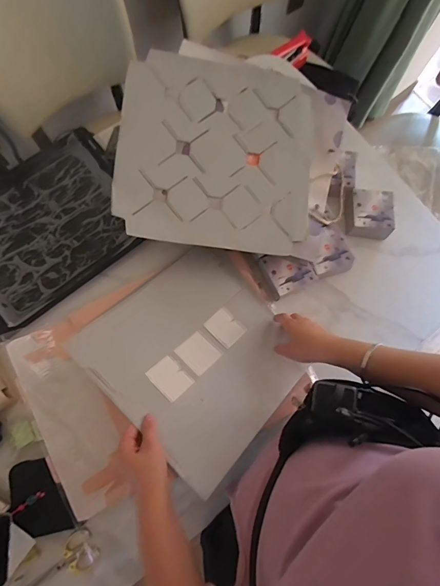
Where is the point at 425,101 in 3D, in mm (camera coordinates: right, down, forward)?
(967, -902, 1671)

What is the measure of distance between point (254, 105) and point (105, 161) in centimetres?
32.9

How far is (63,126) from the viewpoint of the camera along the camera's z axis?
3.530ft

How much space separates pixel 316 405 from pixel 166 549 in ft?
0.787

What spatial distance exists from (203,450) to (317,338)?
0.804 feet

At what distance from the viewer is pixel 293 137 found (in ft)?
2.244

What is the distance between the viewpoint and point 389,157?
1.137 m

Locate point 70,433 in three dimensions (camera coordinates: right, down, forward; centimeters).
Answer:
(-25.7, 24.1, 60.8)

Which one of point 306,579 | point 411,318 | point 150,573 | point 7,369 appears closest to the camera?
point 306,579

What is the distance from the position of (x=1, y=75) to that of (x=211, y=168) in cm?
64.6

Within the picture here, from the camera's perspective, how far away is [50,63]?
926 mm

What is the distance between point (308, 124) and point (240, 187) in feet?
0.623

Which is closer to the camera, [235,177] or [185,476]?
[185,476]

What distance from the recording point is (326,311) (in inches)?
27.69

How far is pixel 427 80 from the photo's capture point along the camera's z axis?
1657 mm

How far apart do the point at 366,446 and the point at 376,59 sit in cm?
172.8

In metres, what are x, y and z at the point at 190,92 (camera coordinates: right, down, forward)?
(-0.055, -0.374, 0.660)

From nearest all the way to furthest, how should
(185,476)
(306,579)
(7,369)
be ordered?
(306,579) < (185,476) < (7,369)

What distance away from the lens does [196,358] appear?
60.9cm

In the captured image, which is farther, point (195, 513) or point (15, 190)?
point (15, 190)

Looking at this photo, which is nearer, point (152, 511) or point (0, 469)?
point (152, 511)

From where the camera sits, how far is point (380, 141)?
1128 mm

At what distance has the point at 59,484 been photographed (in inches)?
23.09
